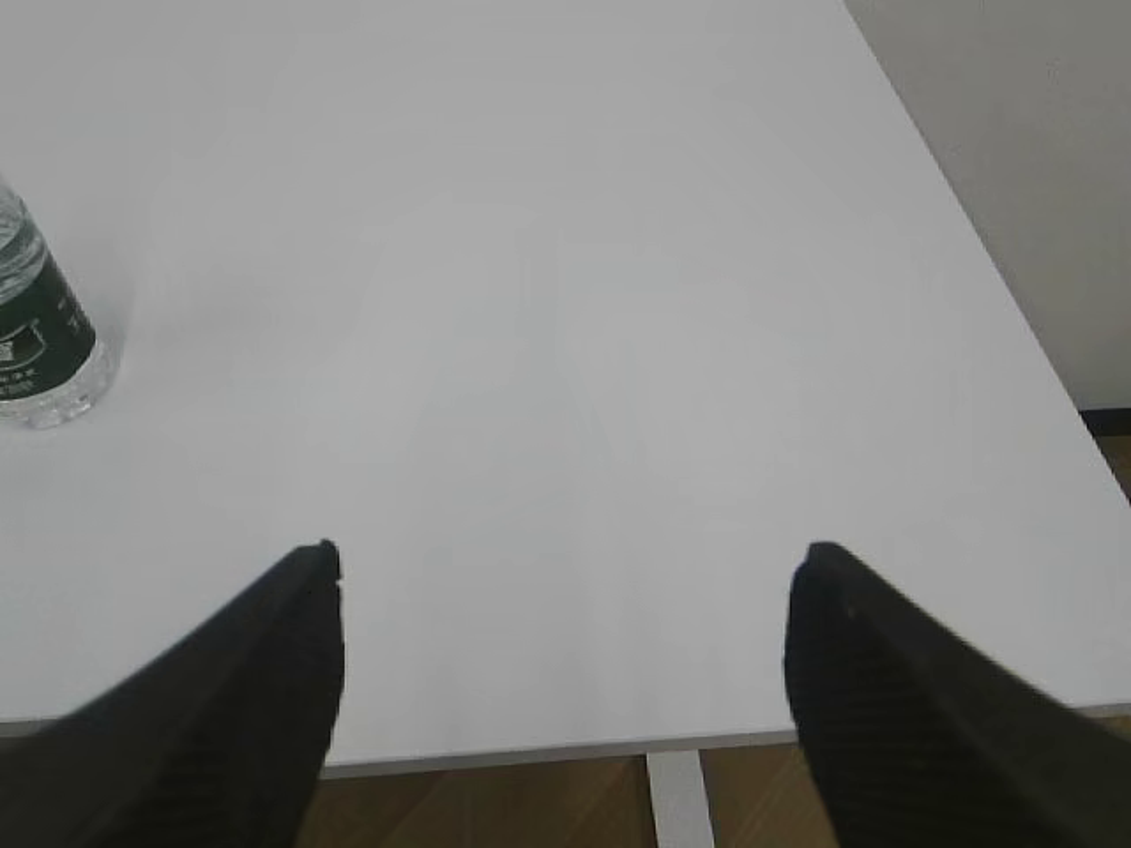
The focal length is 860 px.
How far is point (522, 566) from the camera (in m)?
0.37
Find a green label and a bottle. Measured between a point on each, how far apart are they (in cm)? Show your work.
Green label: at (45, 327), depth ≈ 37.2 cm
Bottle: at (57, 366), depth ≈ 38.7 cm
Difference in the image plane ≈ 1.6 cm
Depth difference = 38.7 - 37.2 = 1.5 cm
Straight-line distance = √(difference in the image plane² + depth difference²) = √(1.6² + 1.5²) = 2.2 cm
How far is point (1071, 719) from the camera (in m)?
0.08
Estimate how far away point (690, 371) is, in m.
0.45
